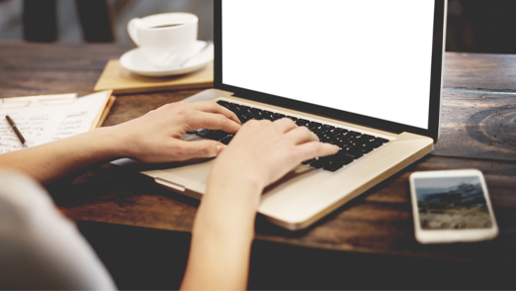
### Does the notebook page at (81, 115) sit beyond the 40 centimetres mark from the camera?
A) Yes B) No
A) Yes

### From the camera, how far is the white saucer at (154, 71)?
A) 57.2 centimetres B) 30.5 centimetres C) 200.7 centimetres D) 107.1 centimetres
D) 107.1 centimetres

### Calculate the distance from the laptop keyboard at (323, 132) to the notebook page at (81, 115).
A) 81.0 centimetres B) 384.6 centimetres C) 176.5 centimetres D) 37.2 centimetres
D) 37.2 centimetres

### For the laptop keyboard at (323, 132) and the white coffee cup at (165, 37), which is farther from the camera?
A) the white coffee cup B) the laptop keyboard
A) the white coffee cup

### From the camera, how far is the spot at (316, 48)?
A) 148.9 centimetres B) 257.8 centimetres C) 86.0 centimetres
C) 86.0 centimetres

